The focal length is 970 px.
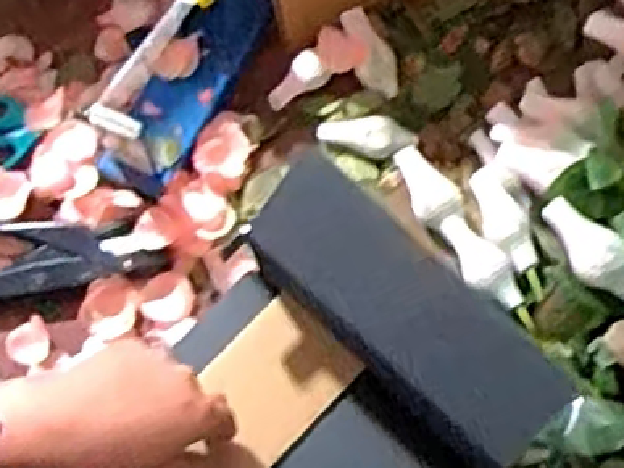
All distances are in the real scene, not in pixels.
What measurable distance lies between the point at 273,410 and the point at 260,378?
2.5 centimetres

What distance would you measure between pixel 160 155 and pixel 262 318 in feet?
0.60

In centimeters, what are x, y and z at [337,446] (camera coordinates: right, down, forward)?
(1.8, 14.3, 65.3)

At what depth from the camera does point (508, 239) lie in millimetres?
751

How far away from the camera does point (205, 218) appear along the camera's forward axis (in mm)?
793

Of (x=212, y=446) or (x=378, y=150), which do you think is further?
(x=378, y=150)

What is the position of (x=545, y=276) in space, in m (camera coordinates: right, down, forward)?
(0.185, 0.034, 0.756)

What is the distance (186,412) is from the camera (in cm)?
55.2

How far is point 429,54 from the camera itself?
0.84 m

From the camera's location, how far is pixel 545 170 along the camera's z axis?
0.67 meters

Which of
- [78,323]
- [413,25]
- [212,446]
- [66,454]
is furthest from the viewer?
[413,25]

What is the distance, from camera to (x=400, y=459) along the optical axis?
2.116 ft

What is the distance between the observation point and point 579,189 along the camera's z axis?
0.67 metres

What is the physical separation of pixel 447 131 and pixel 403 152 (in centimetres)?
7.3

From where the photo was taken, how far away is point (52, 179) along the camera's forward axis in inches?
31.60

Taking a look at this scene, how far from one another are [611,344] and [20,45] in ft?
1.82

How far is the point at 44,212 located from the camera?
796 mm

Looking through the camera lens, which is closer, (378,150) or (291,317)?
(291,317)

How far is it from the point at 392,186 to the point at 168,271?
19.5 centimetres

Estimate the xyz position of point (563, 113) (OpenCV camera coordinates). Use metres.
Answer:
(0.186, -0.089, 0.707)

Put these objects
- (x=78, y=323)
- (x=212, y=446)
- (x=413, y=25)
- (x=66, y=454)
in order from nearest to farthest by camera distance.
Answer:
(x=66, y=454) < (x=212, y=446) < (x=78, y=323) < (x=413, y=25)

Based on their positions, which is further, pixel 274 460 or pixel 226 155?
pixel 226 155

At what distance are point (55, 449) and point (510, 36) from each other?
546 mm
